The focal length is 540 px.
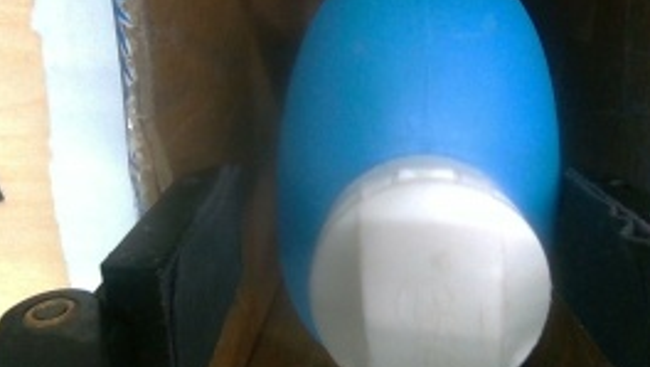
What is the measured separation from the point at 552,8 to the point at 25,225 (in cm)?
29.9

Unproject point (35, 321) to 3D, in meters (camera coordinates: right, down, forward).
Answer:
(-0.034, 0.016, 0.065)

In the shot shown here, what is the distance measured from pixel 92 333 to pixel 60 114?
25.1 centimetres

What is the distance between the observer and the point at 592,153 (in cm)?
11.5

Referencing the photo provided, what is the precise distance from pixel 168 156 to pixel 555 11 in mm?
125

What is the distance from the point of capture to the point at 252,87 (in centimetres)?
15.7

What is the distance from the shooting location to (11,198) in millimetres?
311

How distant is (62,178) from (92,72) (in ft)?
0.204

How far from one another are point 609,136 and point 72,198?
270 mm

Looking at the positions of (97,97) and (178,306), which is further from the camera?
(97,97)

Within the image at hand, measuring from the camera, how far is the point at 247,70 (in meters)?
0.153

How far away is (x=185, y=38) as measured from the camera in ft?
0.362

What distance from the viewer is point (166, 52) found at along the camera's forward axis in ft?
0.334

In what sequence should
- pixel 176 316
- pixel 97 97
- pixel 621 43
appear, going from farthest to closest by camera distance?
pixel 97 97 > pixel 621 43 > pixel 176 316

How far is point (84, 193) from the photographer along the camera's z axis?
0.960 feet

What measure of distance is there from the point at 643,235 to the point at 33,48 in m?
0.295

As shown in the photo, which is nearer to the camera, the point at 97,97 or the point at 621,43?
the point at 621,43

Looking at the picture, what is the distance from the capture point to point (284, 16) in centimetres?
19.2

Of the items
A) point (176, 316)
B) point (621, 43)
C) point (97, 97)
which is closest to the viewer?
point (176, 316)

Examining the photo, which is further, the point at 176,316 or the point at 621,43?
the point at 621,43

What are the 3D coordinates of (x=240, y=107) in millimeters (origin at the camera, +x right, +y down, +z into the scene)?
(-23, -21, 146)

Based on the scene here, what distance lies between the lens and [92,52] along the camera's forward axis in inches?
10.53

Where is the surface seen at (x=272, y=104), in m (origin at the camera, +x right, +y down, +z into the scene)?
(-0.018, -0.027, 0.182)
